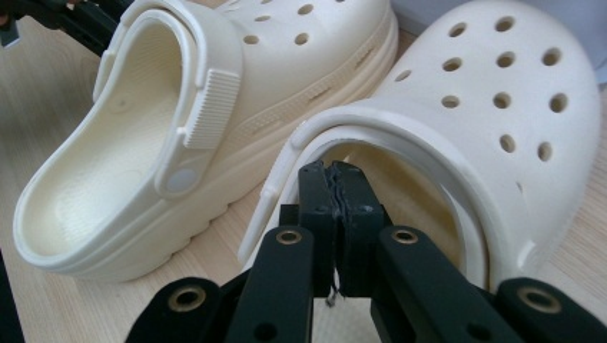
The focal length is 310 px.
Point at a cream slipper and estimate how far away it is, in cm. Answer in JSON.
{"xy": [215, 76], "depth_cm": 12.8}
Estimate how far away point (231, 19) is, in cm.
16.3
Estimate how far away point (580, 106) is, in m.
0.125
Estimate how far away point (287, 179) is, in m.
0.132
